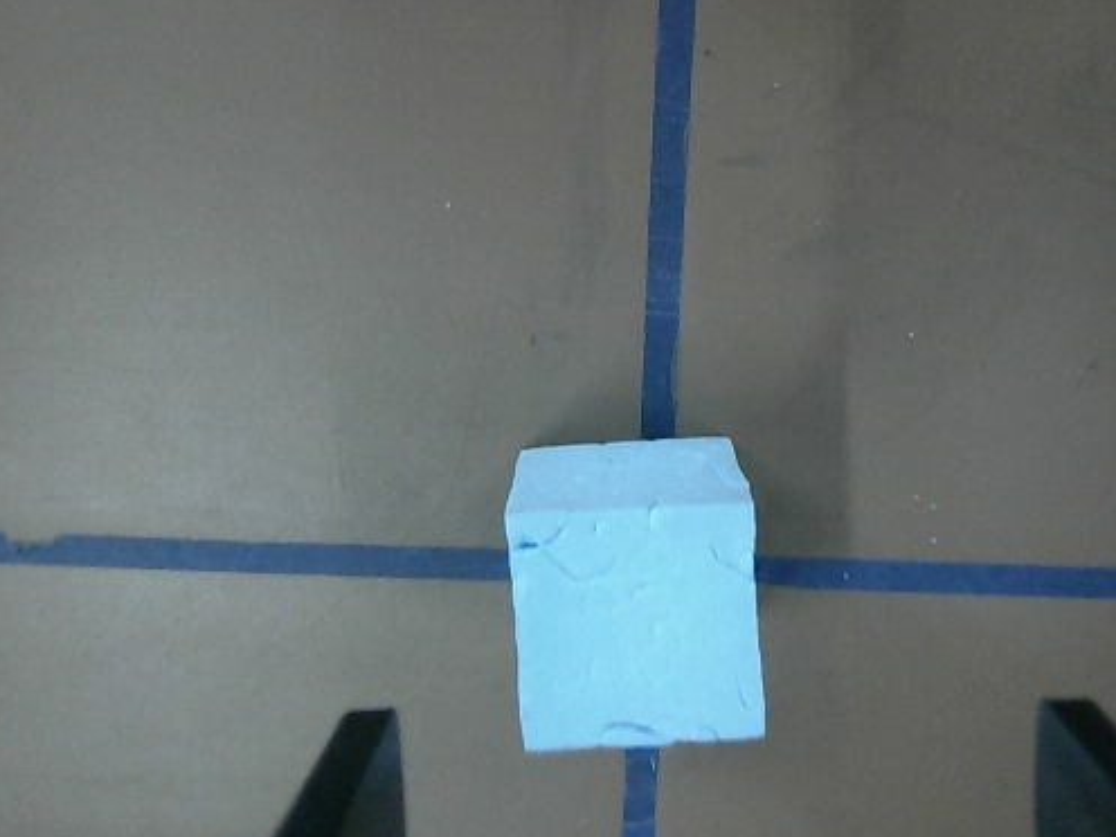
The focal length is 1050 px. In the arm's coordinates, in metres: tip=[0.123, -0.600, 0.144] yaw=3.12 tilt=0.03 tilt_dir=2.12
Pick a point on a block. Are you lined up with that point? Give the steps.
Block: pixel (633, 532)
Spot straight below the gripper: (680, 547)
Error right in the image: about -0.011 m
Error up in the image: about 0.004 m
Image right, in the arm's axes = (cos(yaw), sin(yaw)) = (cos(3.12), sin(3.12)) = (-1.000, 0.022)
Image up, in the arm's axes = (-sin(yaw), cos(yaw)) = (-0.022, -1.000)
Move = error right * image right + error up * image up = -0.011 * (-1.000, 0.022) + 0.004 * (-0.022, -1.000) = (0.011, -0.004) m
Target = tip + move = (0.123, -0.600) + (0.011, -0.004) = (0.134, -0.604) m
Length of the move = sqrt(0.011^2 + (-0.004)^2) = 0.012 m
Lined up (within 0.02 m)? 0.012 < 0.02, so yes
